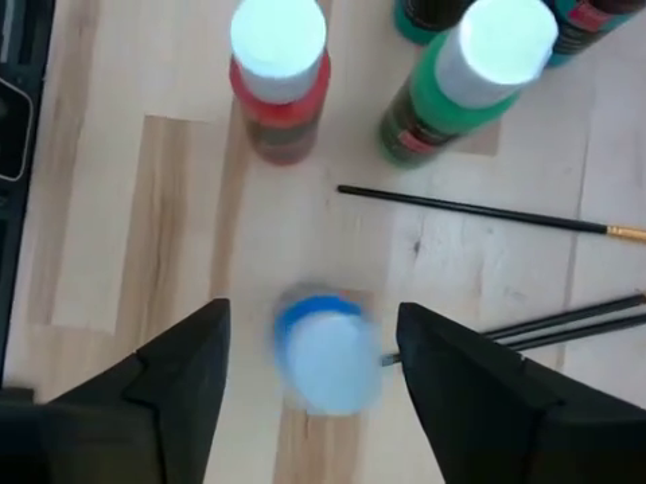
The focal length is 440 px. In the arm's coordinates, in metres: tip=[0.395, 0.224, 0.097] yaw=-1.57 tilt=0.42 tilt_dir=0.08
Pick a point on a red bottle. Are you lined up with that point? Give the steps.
Red bottle: at (277, 70)
Going straight down, the gripper lands at: (304, 295)
Error right in the image ≈ -0.011 m
Error up in the image ≈ 0.068 m
Image right, in the arm's axes = (cos(yaw), sin(yaw)) = (cos(-1.57), sin(-1.57)) = (0.001, -1.000)
Image up, in the arm's axes = (-sin(yaw), cos(yaw)) = (1.000, 0.001)
Move = error right × image right + error up × image up = -0.011 × (0.001, -1.000) + 0.068 × (1.000, 0.001) = (0.068, 0.011) m
New position = tip + move = (0.395, 0.224) + (0.068, 0.011) = (0.463, 0.235) m
Distance to move = √(0.068² + 0.011²) = 0.069 m
Lined up (within 0.02 m)? 0.069 ≥ 0.02, so no
